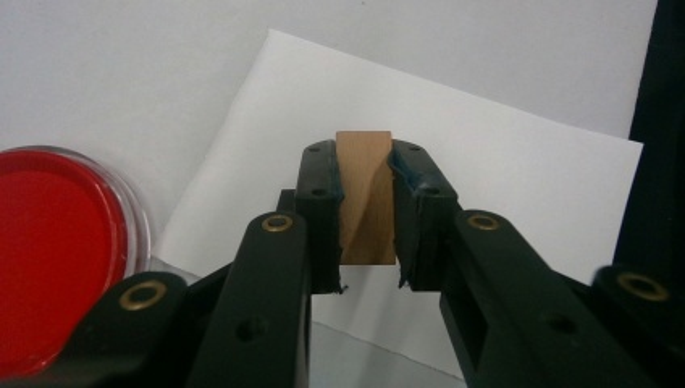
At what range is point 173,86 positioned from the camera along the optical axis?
140 mm

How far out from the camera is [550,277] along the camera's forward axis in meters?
0.061

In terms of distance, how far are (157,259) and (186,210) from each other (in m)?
0.020

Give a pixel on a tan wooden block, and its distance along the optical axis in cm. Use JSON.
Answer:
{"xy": [365, 194], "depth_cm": 10.1}

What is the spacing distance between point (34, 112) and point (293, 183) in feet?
0.360

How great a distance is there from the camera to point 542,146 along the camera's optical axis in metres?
0.130

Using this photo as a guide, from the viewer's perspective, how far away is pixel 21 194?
0.389 feet

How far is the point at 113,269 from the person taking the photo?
0.111 meters

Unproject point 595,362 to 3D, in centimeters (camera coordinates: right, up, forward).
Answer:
(3.4, -2.2, 4.6)

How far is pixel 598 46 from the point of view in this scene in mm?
139

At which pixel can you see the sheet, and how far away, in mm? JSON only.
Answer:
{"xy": [501, 186], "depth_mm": 127}

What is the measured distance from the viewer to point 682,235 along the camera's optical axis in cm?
12.1

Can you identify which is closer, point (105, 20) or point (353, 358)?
point (353, 358)

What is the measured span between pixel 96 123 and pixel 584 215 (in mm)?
188

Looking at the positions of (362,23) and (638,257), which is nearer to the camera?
(638,257)

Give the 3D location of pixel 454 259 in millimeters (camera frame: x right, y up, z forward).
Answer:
(26, -15, 79)

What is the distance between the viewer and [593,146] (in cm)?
12.9

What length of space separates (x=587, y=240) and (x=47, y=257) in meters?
0.183

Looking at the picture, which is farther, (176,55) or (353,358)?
(176,55)
